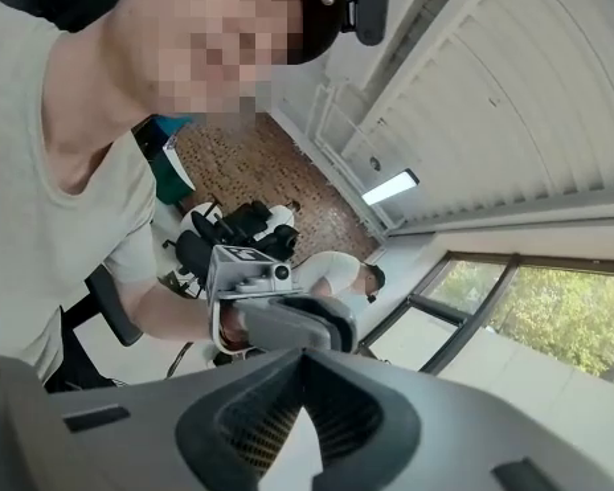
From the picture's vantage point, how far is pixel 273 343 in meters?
0.15

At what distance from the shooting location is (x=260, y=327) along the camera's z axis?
6.32 inches

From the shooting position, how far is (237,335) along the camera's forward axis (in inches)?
7.82

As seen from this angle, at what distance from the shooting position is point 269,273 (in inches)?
9.77
